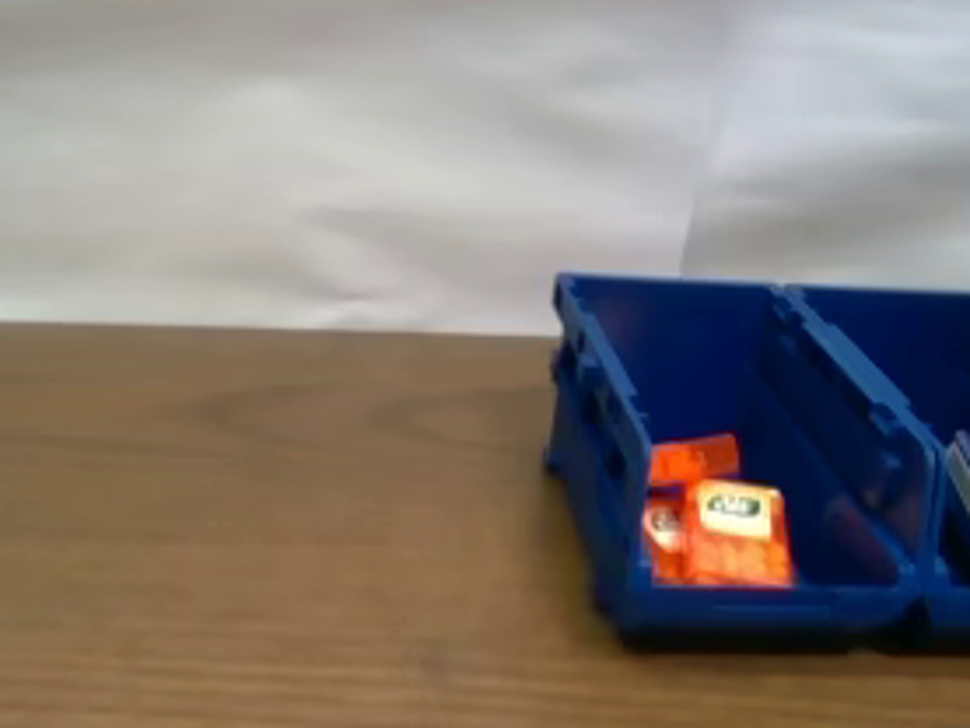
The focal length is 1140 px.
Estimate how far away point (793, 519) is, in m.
0.448
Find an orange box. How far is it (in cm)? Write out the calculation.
Location: (737, 516)
Endpoints: (688, 533), (786, 533)
Apparent size = 786 - 688 = 98 px
True size: about 3.5 cm
Distance from the camera = focal length * true size / apparent size = 1140 * 3.5 / 98 = 40.7 cm
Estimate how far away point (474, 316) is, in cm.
62.0
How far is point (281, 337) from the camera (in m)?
0.615
